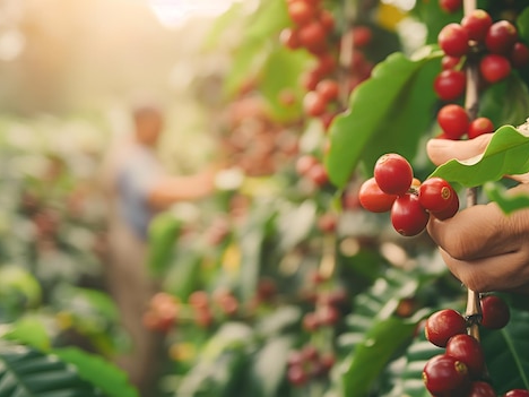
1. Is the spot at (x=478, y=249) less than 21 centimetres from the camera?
No.
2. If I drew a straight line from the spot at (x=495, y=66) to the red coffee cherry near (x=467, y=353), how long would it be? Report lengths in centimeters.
13.4 centimetres.
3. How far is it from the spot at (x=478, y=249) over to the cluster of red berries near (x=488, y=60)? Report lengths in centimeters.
10.5 centimetres.
